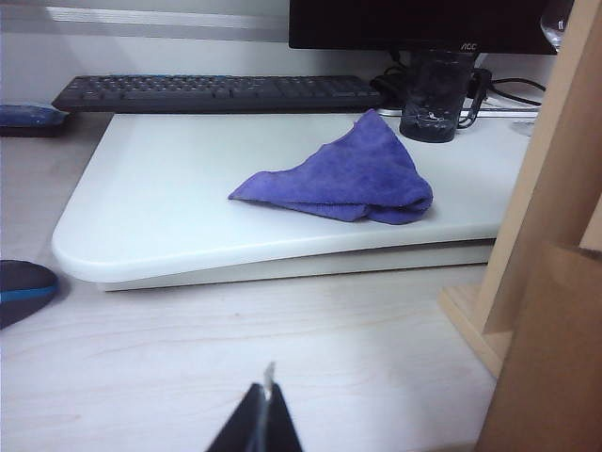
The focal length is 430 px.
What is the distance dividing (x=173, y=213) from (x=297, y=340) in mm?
148

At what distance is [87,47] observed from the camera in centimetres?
65.3

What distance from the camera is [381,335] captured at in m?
0.331

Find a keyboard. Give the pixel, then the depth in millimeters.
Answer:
(217, 91), 590 millimeters

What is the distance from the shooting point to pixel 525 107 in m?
0.686

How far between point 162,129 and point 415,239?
0.336m

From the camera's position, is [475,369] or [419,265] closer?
[475,369]

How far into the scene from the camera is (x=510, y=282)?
0.965 ft

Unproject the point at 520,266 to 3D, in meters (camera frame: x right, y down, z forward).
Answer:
(0.142, 0.027, 0.287)

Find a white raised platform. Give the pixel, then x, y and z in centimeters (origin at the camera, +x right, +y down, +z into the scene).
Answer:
[188,216], at (-10.0, -0.9, 35.7)

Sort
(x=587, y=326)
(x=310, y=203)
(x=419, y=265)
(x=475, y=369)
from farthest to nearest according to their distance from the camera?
1. (x=419, y=265)
2. (x=310, y=203)
3. (x=475, y=369)
4. (x=587, y=326)

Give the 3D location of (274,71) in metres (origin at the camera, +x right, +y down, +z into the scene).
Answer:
(-0.058, -0.261, 0.715)

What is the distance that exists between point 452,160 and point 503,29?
30.0 cm

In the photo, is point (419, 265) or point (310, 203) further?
point (419, 265)

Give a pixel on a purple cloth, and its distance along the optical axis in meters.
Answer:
(349, 179), 0.361 meters

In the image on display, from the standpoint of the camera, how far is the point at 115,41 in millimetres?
655

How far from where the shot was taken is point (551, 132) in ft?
0.794

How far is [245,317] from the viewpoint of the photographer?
0.337 m

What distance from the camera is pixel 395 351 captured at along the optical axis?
31.8cm

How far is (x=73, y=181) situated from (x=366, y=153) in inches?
13.86
